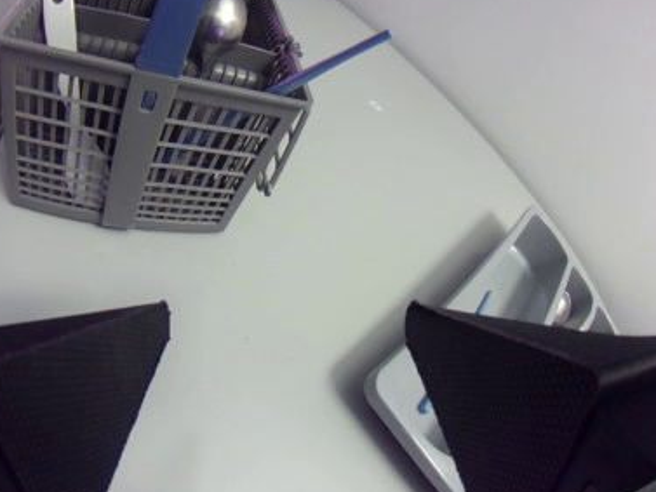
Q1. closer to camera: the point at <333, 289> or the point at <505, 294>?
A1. the point at <333, 289>

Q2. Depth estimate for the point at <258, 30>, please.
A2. 24.3 cm

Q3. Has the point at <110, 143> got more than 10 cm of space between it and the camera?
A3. yes

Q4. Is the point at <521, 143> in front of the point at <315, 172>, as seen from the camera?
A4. no

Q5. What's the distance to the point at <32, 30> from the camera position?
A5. 13.1 cm

